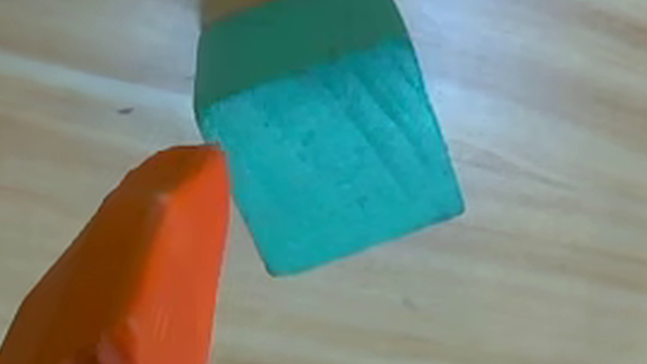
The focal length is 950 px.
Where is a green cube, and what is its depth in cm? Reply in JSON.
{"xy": [310, 82], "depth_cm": 16.6}
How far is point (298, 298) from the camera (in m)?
0.235
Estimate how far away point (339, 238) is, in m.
0.181
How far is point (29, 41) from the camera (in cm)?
19.4
